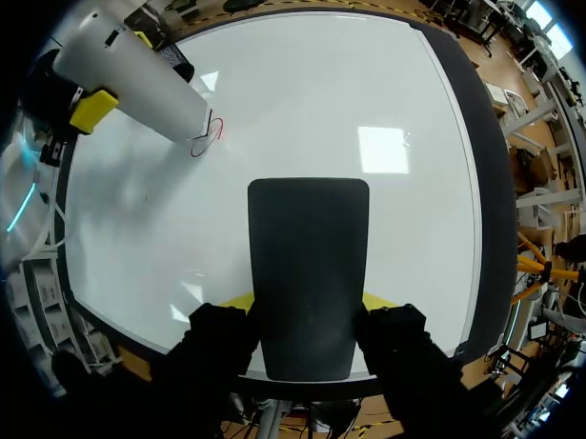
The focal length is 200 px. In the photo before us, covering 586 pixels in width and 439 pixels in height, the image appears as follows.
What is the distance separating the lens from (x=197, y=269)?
8.39 inches

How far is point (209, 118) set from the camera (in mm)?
192

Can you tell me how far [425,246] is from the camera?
18.6cm

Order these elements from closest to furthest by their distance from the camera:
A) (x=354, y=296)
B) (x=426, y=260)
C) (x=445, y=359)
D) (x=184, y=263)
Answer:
(x=445, y=359), (x=354, y=296), (x=426, y=260), (x=184, y=263)

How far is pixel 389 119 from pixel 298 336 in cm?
23.5

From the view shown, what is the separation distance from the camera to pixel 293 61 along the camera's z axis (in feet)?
0.700

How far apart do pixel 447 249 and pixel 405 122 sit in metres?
0.160

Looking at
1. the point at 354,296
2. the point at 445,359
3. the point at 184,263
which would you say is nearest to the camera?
the point at 445,359

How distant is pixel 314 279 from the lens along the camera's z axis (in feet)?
0.262

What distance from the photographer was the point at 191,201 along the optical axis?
21.7 cm

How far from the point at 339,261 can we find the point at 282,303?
31 mm

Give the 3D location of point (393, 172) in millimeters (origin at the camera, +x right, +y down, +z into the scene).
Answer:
(108, -51, 194)

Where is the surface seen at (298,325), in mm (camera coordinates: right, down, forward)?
(2, 49, 84)

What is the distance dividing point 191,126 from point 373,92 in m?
0.214

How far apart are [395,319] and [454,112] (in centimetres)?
29.6

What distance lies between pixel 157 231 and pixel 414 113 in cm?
36.4

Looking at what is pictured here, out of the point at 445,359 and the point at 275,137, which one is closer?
the point at 445,359

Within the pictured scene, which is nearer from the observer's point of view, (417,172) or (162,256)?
(417,172)

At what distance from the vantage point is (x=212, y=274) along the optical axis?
0.211m

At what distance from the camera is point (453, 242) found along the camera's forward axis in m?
0.182

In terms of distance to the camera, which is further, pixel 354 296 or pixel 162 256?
pixel 162 256

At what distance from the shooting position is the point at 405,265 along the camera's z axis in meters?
0.188

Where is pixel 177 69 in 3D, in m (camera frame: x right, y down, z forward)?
(-0.197, -0.247, 0.222)
